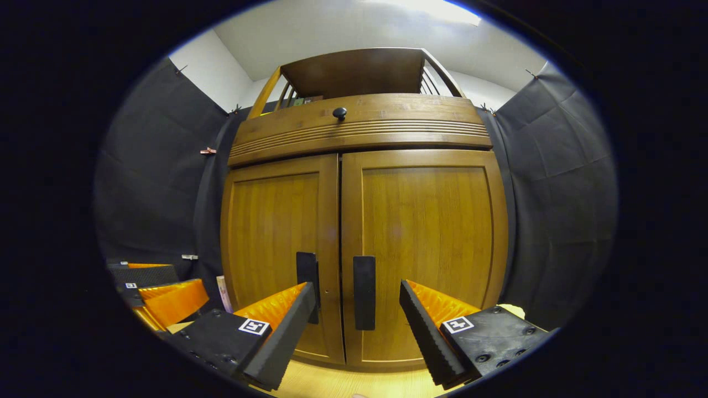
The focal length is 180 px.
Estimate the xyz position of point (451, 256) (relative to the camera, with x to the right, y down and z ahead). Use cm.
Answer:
(14.7, 9.1, 23.1)

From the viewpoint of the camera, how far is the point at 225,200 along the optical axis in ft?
1.01

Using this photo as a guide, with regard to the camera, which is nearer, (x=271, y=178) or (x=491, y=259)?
(x=491, y=259)

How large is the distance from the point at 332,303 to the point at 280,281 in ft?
0.34

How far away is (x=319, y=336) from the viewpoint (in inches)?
9.65

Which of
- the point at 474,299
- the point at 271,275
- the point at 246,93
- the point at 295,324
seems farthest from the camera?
the point at 246,93

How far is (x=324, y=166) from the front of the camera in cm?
29.1

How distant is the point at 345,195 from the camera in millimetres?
276

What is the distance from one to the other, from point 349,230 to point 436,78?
5.582 feet

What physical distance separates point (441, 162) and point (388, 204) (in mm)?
119

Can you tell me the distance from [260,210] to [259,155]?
12.9 centimetres

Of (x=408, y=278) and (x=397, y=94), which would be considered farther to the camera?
(x=397, y=94)

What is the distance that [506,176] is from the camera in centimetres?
78.2

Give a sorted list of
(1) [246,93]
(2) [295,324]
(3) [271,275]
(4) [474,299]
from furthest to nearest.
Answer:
(1) [246,93] > (3) [271,275] > (4) [474,299] > (2) [295,324]

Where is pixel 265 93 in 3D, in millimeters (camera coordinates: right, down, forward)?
(-300, -417, 430)

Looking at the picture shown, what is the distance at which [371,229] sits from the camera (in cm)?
26.1

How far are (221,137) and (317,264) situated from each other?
1141 mm

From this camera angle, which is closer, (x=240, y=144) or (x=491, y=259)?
(x=491, y=259)

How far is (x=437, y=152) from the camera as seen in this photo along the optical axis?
0.26 m

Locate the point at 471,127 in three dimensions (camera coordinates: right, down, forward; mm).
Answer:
(222, -163, 256)

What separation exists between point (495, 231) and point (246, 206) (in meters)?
0.45

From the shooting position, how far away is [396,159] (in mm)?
270

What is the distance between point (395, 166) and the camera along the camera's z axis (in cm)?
26.8
